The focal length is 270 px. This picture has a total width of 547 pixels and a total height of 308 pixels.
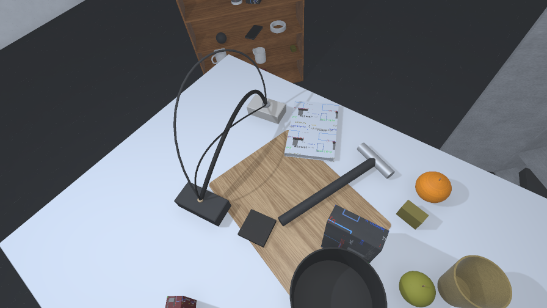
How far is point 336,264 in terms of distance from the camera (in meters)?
0.602

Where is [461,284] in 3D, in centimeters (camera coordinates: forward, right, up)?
(56.3, 38.7, -26.8)

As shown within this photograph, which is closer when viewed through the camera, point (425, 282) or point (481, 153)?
point (425, 282)

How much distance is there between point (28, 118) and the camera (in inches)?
83.60

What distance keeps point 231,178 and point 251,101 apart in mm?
253

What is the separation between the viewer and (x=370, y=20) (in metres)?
2.445

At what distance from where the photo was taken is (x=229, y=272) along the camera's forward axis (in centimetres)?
61.6

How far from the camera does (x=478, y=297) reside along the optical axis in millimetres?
528

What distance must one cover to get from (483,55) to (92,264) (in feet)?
8.780

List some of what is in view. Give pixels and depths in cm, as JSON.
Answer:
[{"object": "box", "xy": [353, 234], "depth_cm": 47.2}, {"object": "cup", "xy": [475, 284], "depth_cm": 54.2}, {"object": "tile", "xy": [257, 228], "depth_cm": 65.5}, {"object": "hammer", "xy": [339, 183], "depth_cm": 68.5}]

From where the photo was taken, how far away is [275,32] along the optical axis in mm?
1761

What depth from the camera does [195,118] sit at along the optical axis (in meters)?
0.881

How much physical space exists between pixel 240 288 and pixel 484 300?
1.545 ft

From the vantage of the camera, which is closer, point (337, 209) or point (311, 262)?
point (337, 209)

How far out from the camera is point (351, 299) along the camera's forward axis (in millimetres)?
563

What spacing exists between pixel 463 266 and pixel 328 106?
1.684 ft

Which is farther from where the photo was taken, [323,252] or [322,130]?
[322,130]

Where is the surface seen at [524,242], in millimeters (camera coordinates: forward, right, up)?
(600, 549, -193)
